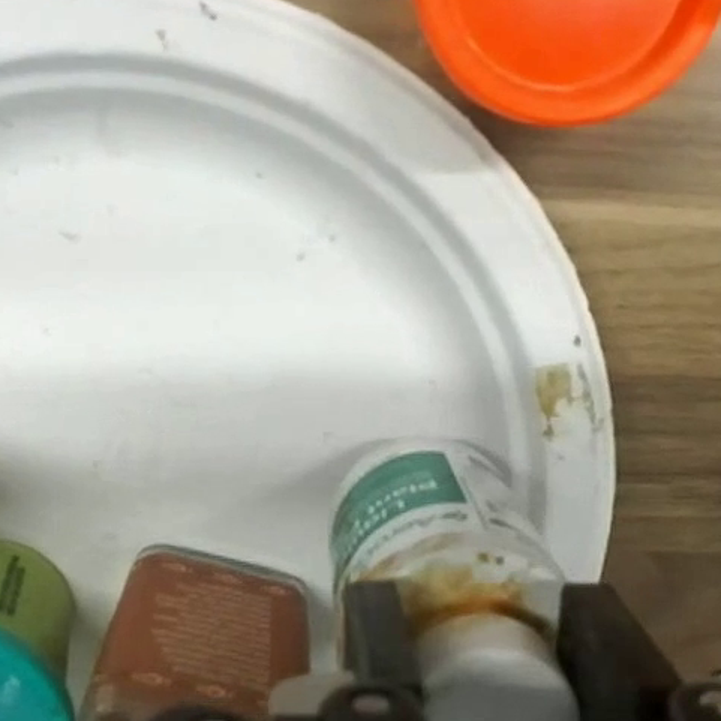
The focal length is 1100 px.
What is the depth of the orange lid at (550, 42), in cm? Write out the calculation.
Actual size ≈ 4.4 cm
Opposite edges: (429, 42), (705, 42)
Size in the image = 705 − 429 = 276 px
Depth = focal length × actual size / size in the image = 1100 × 4.4 / 276 = 17.5 cm
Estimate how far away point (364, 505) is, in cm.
21.1
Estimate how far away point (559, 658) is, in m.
0.169
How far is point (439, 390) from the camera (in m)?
0.243
